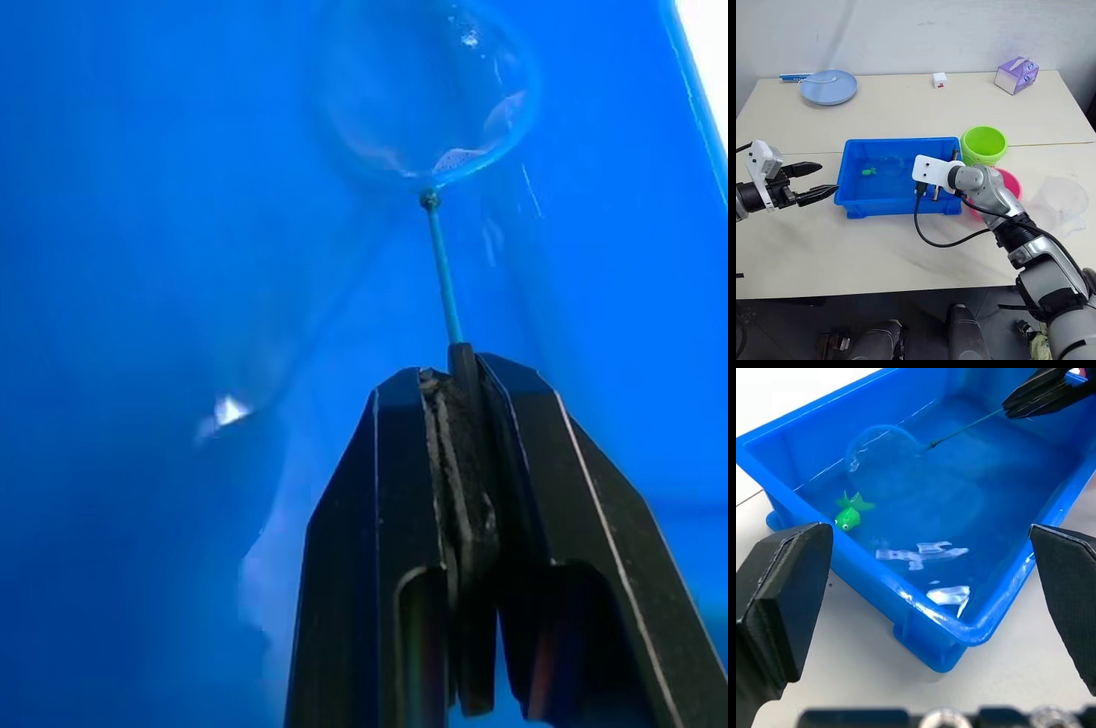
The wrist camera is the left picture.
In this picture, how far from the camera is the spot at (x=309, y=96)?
162 millimetres
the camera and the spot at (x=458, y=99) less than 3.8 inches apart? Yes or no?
no
